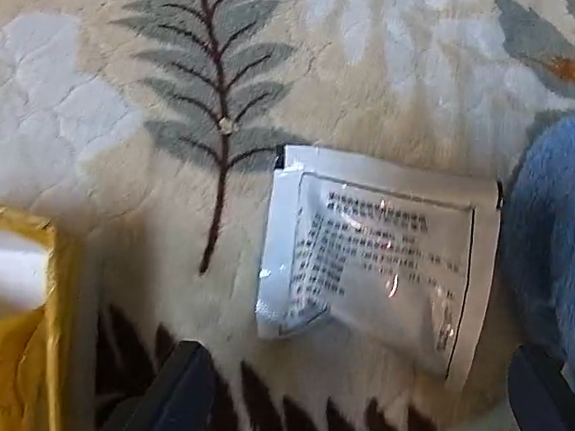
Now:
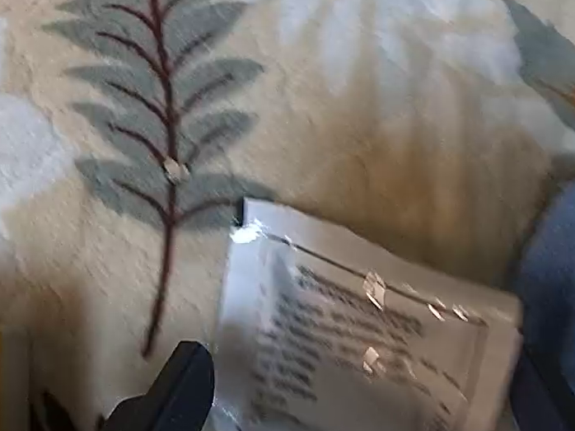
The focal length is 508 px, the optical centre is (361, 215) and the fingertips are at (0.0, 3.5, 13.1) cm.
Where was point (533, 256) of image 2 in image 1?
[521, 185]
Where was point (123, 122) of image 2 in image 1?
[184, 92]
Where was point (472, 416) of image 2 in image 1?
[470, 298]
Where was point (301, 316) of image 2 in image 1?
[331, 230]
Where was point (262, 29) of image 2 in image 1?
[293, 19]
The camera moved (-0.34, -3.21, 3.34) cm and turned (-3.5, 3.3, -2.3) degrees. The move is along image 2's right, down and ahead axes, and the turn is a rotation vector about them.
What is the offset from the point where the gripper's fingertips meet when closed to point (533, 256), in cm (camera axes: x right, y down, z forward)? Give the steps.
Match in image 1: (521, 185)
Lens distortion: small
With the camera's turn undone = (521, 185) rotated by (3.5, -3.3, 2.3) degrees = (492, 160)
Shift in y = 160 - 256 = -96 px
Pixels from centre = 160 - 215 = -55 px
Depth = (focal length × move down - pixels from centre × move ahead) / shift = (508 × (-3.21) - (-55) × 3.34) / (-96) = (-1630.68 - (-183.7)) / (-96) = -1446.98 / (-96) = 15.1 cm
Right of the camera ≈ 5.3 cm
Down from the camera ≈ 1.3 cm
Offset = (right, down, depth) - fingertips = (5.3, 1.3, 15.1) - (0.0, 3.5, 13.1) = (5.3, -2.2, 2.0) cm
Between the fingers? no
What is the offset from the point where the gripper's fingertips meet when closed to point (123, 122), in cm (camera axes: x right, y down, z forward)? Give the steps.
Match in image 1: (184, 92)
Lens distortion: large, but it has little effect on this depth
With the camera's turn undone = (184, 92) rotated by (3.5, -3.3, 2.3) degrees = (153, 48)
Shift in y = 48 - 122 = -74 px
Pixels from centre = 48 - 215 = -167 px
Depth = (focal length × move down - pixels from centre × move ahead) / shift = (508 × (-3.21) - (-167) × 3.34) / (-74) = (-1630.68 - (-557.78)) / (-74) = -1072.9 / (-74) = 14.5 cm
Right of the camera ≈ -7.4 cm
Down from the camera ≈ -2.9 cm
Offset = (right, down, depth) - fingertips = (-7.4, -2.9, 14.5) - (0.0, 3.5, 13.1) = (-7.4, -6.4, 1.4) cm
Between the fingers? no
